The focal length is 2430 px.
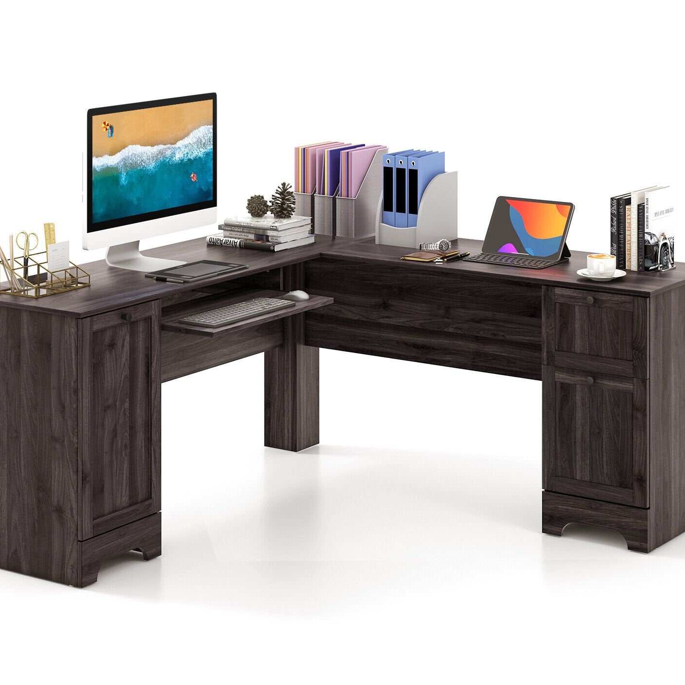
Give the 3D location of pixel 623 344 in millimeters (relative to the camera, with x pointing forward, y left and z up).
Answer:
(8204, -947, -8)

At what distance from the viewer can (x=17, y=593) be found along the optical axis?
7.85 metres

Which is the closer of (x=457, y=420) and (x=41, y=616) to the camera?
(x=41, y=616)

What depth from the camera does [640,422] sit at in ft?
27.0

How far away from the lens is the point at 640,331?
26.7 ft

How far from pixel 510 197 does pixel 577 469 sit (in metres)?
1.23

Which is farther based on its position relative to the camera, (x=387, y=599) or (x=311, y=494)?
(x=311, y=494)

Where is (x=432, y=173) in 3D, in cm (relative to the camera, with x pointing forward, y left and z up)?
(961, -36, 67)

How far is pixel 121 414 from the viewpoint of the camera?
26.1 ft

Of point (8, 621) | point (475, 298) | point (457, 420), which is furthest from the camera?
point (457, 420)

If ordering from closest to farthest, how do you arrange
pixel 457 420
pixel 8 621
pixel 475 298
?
pixel 8 621 → pixel 475 298 → pixel 457 420

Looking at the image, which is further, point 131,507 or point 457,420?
point 457,420

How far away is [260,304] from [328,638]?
188 centimetres

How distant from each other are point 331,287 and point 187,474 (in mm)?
971

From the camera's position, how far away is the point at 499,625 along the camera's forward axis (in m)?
7.46

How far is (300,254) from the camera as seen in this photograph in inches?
371

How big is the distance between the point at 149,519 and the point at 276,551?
497 millimetres

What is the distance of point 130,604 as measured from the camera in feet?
25.3

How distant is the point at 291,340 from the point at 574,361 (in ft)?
6.48

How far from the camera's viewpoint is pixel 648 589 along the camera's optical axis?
790cm

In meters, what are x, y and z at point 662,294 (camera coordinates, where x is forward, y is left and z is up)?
(8.23, -1.08, 0.16)

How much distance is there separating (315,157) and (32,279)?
202 cm

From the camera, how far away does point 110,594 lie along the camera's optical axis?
784 centimetres
